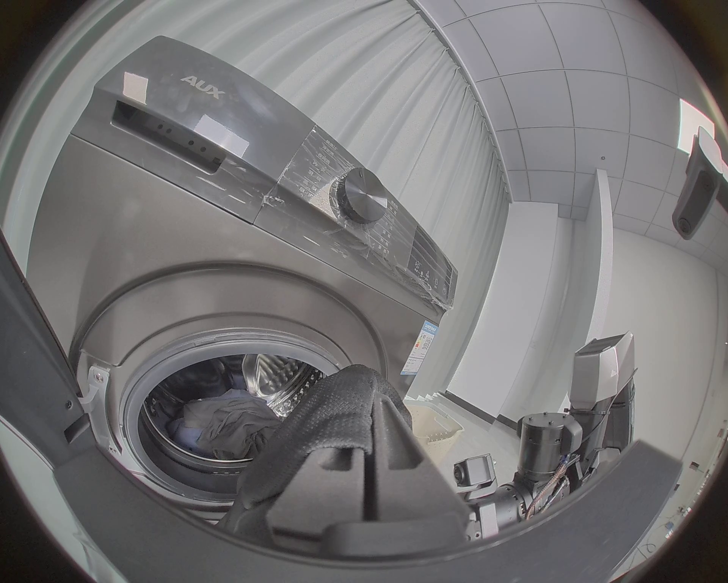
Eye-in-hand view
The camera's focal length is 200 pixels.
Operator: What's the camera depth reading for point (424,152)? Tell me briefly.
Robot: Estimated at 103.5 cm.
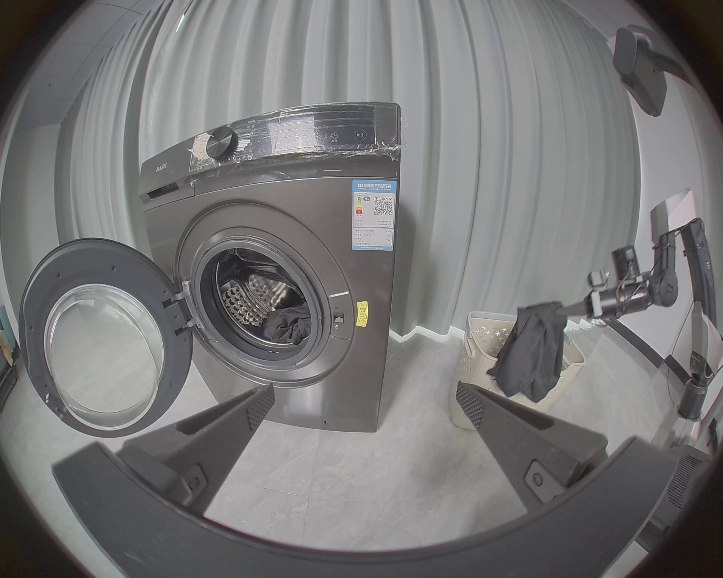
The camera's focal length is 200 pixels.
Operator: What's the camera depth reading for point (337,431)? Tell me briefly.
Robot: Estimated at 55.8 cm.
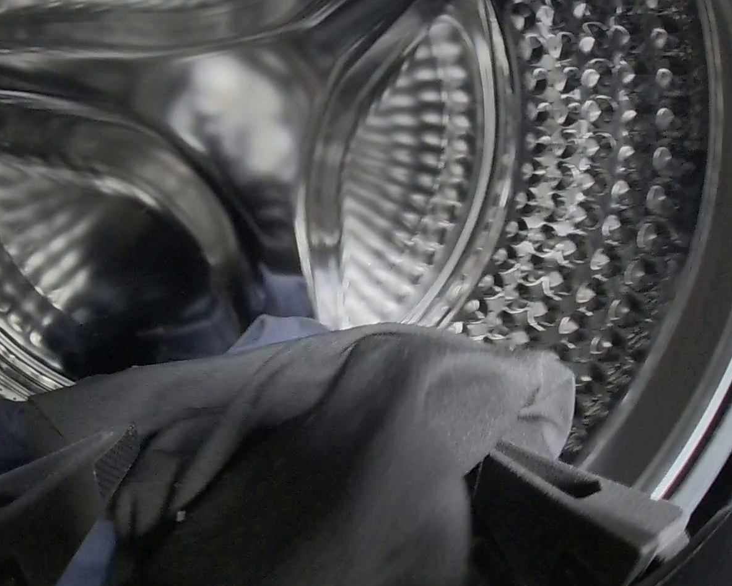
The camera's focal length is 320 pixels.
Operator: What's the camera depth reading for point (63,7)? Tell me briefly.
Robot: Estimated at 8.3 cm.
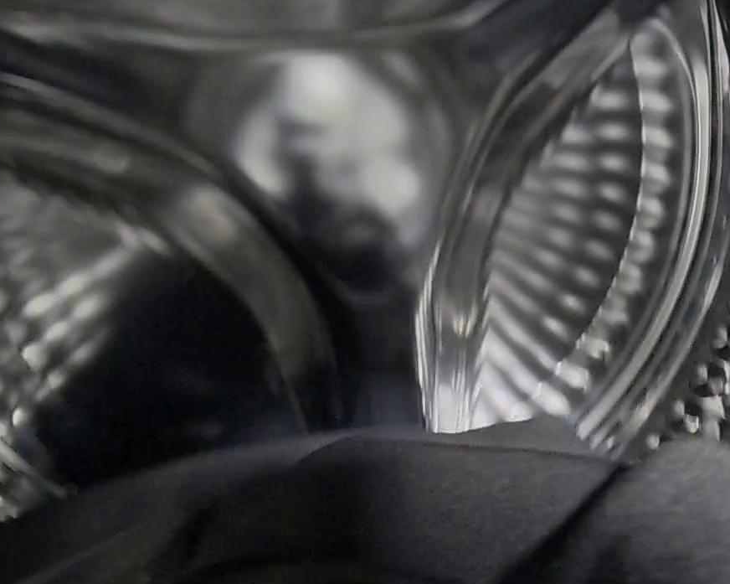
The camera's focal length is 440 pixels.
Operator: What's the camera depth reading for point (335,286)? Tell me briefly.
Robot: Estimated at 16.6 cm.
